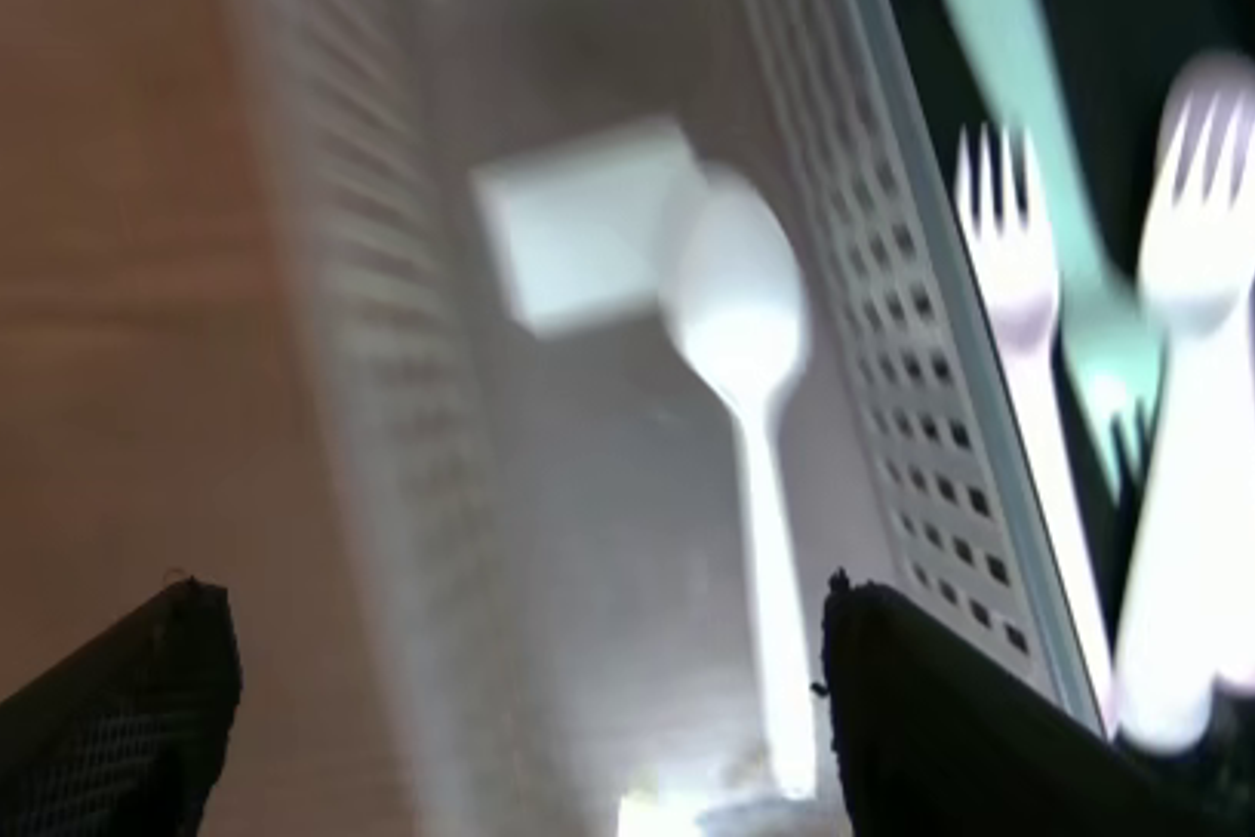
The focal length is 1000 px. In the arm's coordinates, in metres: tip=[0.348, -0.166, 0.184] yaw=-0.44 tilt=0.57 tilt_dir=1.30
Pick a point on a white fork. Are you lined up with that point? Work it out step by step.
White fork: at (1007, 226)
Where the gripper would land: (590, 475)
Offset right in the image ≈ 0.112 m
Offset up in the image ≈ 0.068 m
Image right, in the arm's axes = (cos(yaw), sin(yaw)) = (cos(-0.44), sin(-0.44)) = (0.905, -0.426)
Image up, in the arm's axes = (-sin(yaw), cos(yaw)) = (0.426, 0.905)
Move = offset right · image right + offset up · image up = 0.112 · (0.905, -0.426) + 0.068 · (0.426, 0.905) = (0.130, 0.014) m
Target = tip + move = (0.348, -0.166) + (0.130, 0.014) = (0.478, -0.152) m
Length of the move = √(0.130² + 0.014²) = 0.131 m
Lined up (within 0.02 m)? 0.131 ≥ 0.02, so no
